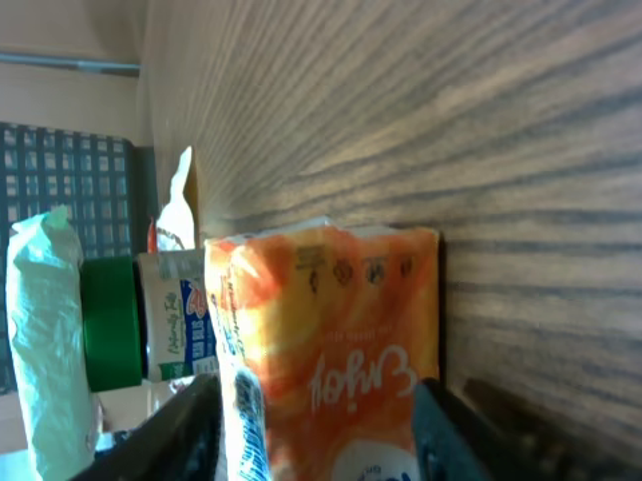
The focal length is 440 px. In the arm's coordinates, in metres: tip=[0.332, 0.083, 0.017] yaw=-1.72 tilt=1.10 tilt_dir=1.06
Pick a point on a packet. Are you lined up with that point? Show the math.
Packet: at (323, 291)
Where the gripper would land if it went straight down: (320, 397)
Error right in the image: about 0.010 m
Error up in the image: about 0.026 m
Image right, in the arm's axes = (cos(yaw), sin(yaw)) = (cos(-1.72), sin(-1.72)) = (-0.149, -0.989)
Image up, in the arm's axes = (-sin(yaw), cos(yaw)) = (0.989, -0.149)
Move = error right * image right + error up * image up = 0.010 * (-0.149, -0.989) + 0.026 * (0.989, -0.149) = (0.024, -0.014) m
Goal = tip + move = (0.332, 0.083) + (0.024, -0.014) = (0.356, 0.069) m
Distance to move = sqrt(0.024^2 + (-0.014)^2) = 0.028 m
Lined up (within 0.02 m)? 0.028 >= 0.02, so no
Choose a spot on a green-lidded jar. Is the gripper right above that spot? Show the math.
Green-lidded jar: at (145, 313)
Where the gripper would land if it went straight down: (320, 397)
Error right in the image: about -0.126 m
Error up in the image: about -0.011 m (as if seen from straight overhead; perspective puts the point's pixel above the landing spot)
Image right, in the arm's axes = (cos(yaw), sin(yaw)) = (cos(-1.72), sin(-1.72)) = (-0.149, -0.989)
Image up, in the arm's axes = (-sin(yaw), cos(yaw)) = (0.989, -0.149)
Move = error right * image right + error up * image up = -0.126 * (-0.149, -0.989) + (-0.011) * (0.989, -0.149) = (0.008, 0.126) m
Goal = tip + move = (0.332, 0.083) + (0.008, 0.126) = (0.340, 0.209) m
Distance to move = sqrt(0.008^2 + 0.126^2) = 0.126 m
Lined up (within 0.02 m)? 0.126 >= 0.02, so no
